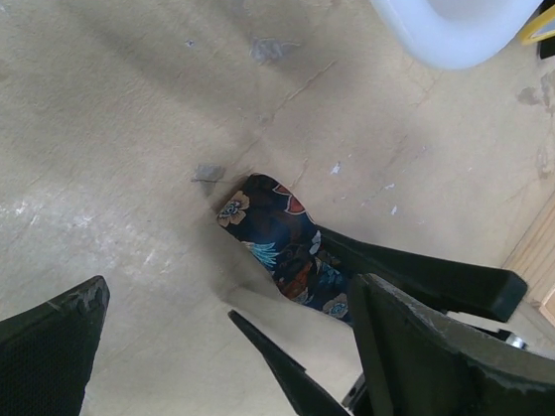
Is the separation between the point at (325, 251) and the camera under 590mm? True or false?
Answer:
True
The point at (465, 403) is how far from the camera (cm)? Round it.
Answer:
Close to 8cm.
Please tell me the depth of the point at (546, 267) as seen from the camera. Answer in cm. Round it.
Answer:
I'd estimate 41cm.
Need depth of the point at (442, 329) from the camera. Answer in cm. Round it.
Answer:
10cm, roughly.
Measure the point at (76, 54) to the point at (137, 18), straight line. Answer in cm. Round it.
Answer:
Around 3cm, point to point.
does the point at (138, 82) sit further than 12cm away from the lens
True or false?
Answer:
True
